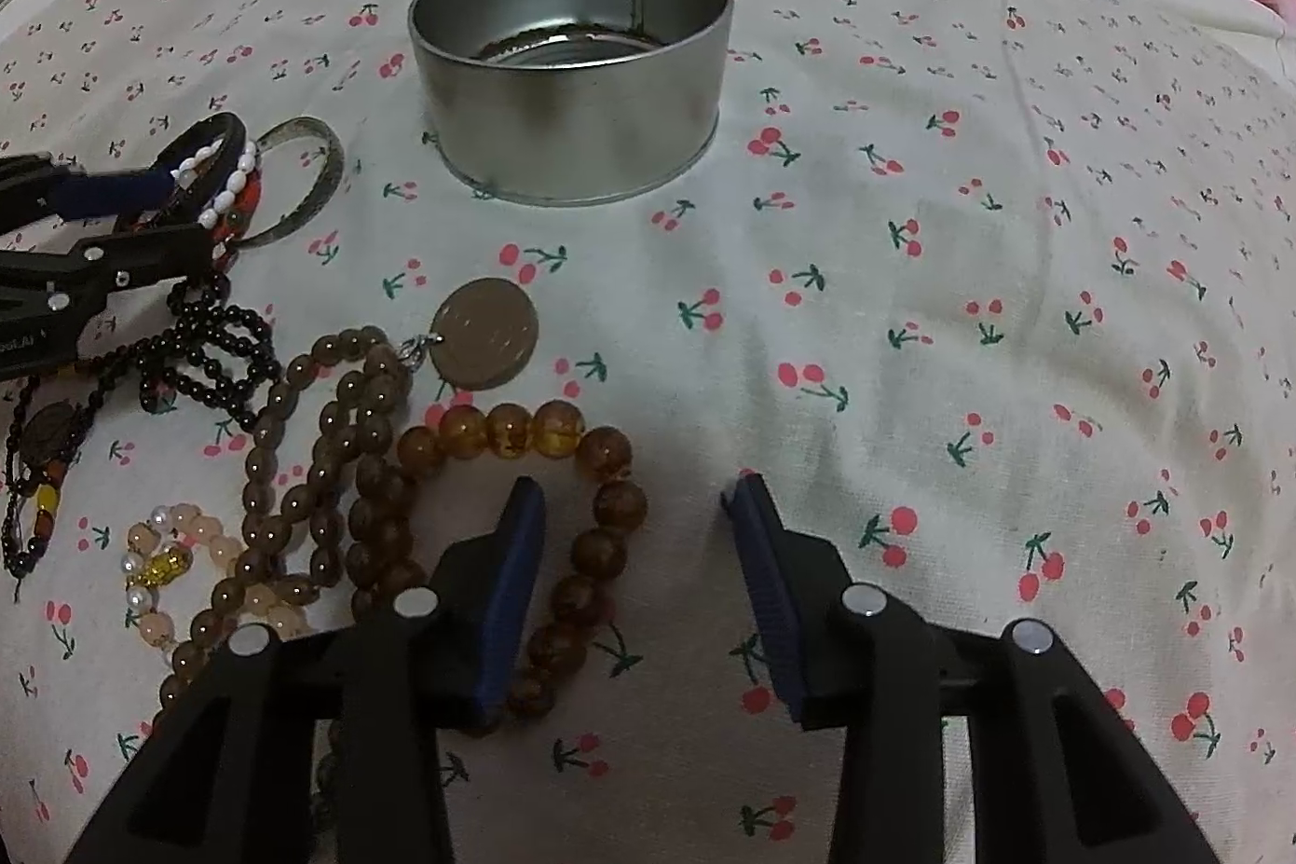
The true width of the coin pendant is 1.1 inches.
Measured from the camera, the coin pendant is 5.3 inches away.
